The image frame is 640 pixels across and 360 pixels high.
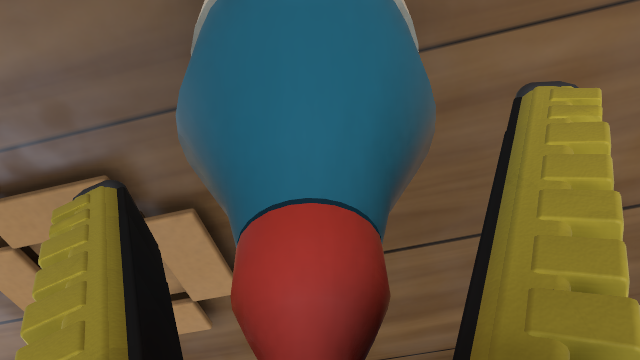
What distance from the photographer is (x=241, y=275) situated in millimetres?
75

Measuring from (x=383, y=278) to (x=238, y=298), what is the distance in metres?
0.02

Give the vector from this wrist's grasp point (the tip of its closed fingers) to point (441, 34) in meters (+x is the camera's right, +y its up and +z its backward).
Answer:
(0.056, 0.066, -0.084)

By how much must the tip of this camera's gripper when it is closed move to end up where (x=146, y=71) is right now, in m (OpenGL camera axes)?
(-0.082, 0.050, -0.091)

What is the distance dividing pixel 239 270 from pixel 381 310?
23mm

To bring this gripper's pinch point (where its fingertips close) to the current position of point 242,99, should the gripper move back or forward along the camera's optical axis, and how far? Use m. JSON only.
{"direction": "back", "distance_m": 0.048}

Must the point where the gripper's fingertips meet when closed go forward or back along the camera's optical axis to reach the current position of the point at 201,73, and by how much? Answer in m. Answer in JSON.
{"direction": "back", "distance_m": 0.041}

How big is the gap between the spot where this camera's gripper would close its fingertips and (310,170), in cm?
5.8

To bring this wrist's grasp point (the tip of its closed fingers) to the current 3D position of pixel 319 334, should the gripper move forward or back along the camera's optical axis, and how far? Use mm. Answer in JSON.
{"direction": "back", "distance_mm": 73}

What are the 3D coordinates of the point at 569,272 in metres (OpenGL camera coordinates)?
(0.036, -0.013, -0.070)

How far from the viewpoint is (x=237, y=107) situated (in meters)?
0.09

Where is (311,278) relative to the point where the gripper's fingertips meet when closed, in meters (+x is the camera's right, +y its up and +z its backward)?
(-0.001, -0.015, 0.070)

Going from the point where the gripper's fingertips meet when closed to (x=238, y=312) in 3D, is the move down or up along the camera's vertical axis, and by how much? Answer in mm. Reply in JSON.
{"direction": "down", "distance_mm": 21}

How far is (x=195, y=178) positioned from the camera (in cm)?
27.7

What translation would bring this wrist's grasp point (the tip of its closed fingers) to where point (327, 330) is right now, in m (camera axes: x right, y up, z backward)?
(0.001, -0.022, 0.073)

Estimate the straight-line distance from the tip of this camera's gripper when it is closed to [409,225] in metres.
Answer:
0.18

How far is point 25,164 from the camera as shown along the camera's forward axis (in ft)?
0.87

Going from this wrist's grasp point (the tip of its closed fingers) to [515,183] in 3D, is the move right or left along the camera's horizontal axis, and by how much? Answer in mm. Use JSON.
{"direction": "right", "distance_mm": 37}

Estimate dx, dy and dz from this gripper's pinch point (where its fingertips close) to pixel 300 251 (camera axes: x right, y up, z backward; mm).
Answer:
(-3, -11, 69)

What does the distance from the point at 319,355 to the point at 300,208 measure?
0.075ft
